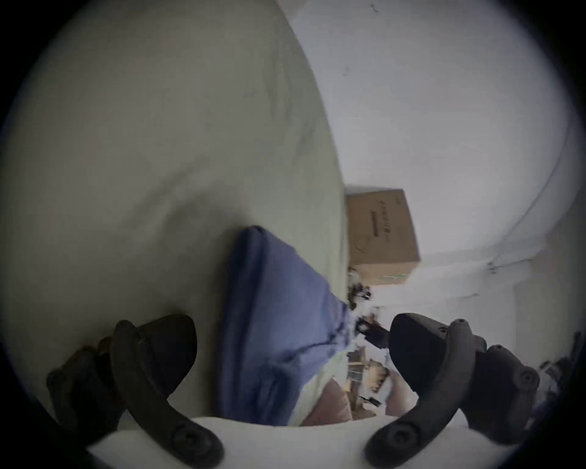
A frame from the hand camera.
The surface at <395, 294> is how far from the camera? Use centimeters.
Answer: about 319.1 centimeters
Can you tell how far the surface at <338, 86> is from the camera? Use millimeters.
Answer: about 634 millimeters
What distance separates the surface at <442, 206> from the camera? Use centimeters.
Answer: about 119.5 centimeters
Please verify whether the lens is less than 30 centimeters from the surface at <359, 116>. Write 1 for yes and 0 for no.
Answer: 0
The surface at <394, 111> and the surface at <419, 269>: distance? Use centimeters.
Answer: about 267.6 centimeters
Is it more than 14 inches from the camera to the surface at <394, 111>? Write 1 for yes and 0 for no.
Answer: 1
